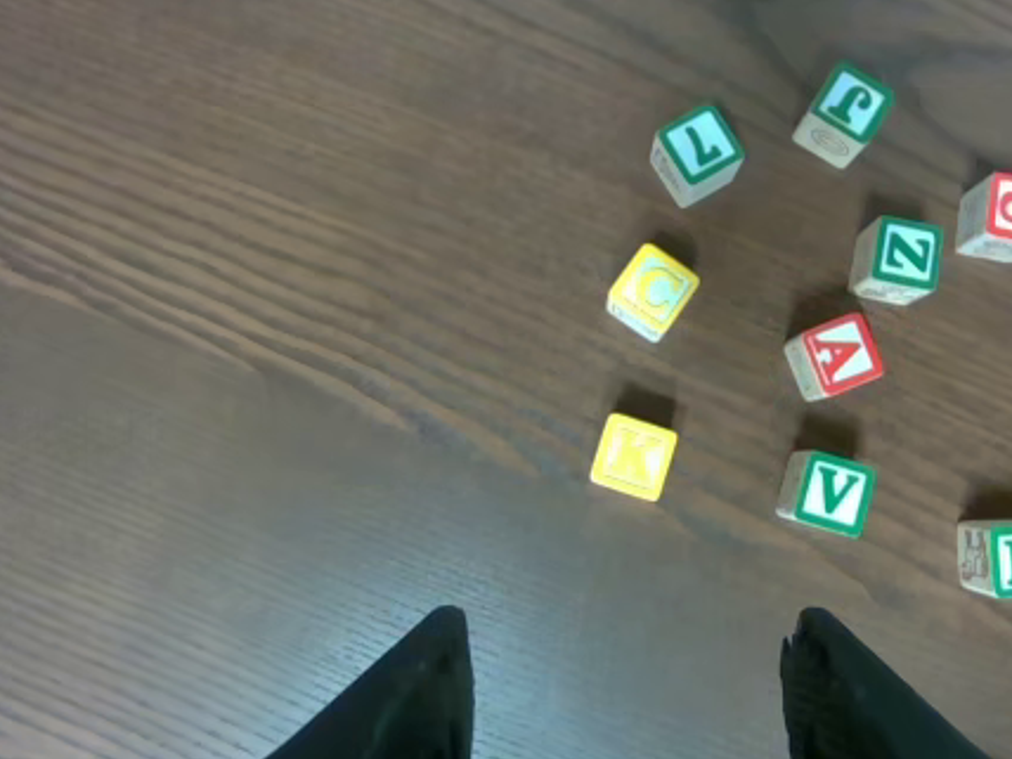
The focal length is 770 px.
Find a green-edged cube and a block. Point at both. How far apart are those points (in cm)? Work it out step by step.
Green-edged cube: pixel (831, 483), depth ≈ 32.5 cm
Block: pixel (835, 131), depth ≈ 34.7 cm
Gap across the image ≈ 15.7 cm
Depth gap = 34.7 − 32.5 = 2.2 cm
Total distance = √(gap across the image² + depth gap²) = √(15.7² + 2.2²) = 15.9 cm
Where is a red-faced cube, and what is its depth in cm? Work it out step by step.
Location: (831, 355)
Edges: (792, 374), (873, 342)
Apparent size = √((873 − 792)² + (374 − 342)²) = 87 px
Actual size ≈ 3.8 cm
Distance = focal length × actual size ÷ apparent size = 770 × 3.8 ÷ 87 = 33.6 cm
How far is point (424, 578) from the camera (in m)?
0.340
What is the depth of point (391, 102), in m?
0.364
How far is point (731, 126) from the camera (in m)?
0.372
